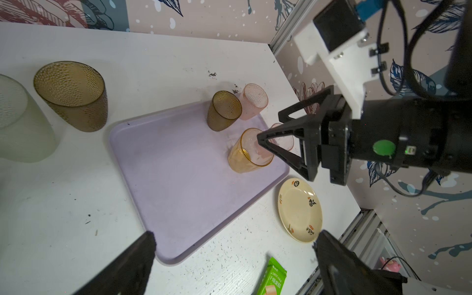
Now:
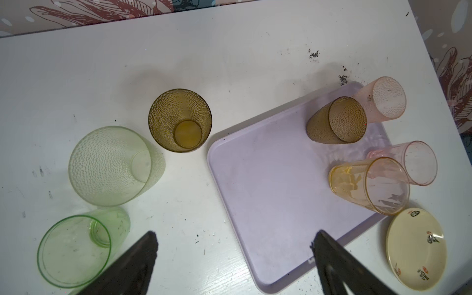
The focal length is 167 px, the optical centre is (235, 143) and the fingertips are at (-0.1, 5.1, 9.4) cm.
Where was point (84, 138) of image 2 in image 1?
out of view
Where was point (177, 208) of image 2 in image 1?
[66, 188]
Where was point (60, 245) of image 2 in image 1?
out of view
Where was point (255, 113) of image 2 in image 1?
[162, 108]
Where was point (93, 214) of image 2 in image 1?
out of view
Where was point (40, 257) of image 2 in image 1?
out of view
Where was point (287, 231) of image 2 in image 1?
[192, 205]
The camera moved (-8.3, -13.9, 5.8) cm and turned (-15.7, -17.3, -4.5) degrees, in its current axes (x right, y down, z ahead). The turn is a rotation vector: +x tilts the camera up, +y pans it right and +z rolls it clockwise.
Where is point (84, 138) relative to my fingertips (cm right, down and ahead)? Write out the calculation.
Match in image 1: out of view, so can't triangulate
Depth by eye ≈ 17.2 cm
Right of the camera = (x - centre x) · depth / focal length = (84 - 235) · 17.2 / 167 = -15.6 cm
Down from the camera = (y - centre y) · depth / focal length = (138 - 143) · 17.2 / 167 = -0.5 cm
Offset = (right, down, depth) - fingertips = (-15.6, -0.5, 17.2) - (-0.1, 5.1, 9.4) = (-15.5, -5.6, 7.8) cm
Between the fingers? no
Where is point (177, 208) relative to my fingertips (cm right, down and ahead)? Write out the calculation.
Match in image 1: (66, 188)
Lens distortion: small
Corrected for the turn = (66, 188) rotated by (15.7, 17.3, 4.5) degrees = (148, 128)
Shift in y = 128 - 208 = -80 px
Pixels from centre = 128 - 143 = -15 px
Depth = (focal length · move down - pixels from centre · move ahead) / shift = (167 · (-13.9) - (-15) · 5.8) / (-80) = (-2321.3 - (-87)) / (-80) = -2234.3 / (-80) = 27.9 cm
Right of the camera ≈ -9.7 cm
Down from the camera ≈ 10.2 cm
Offset = (right, down, depth) - fingertips = (-9.7, 10.2, 27.9) - (-0.1, 5.1, 9.4) = (-9.6, 5.1, 18.5) cm
Between the fingers? no
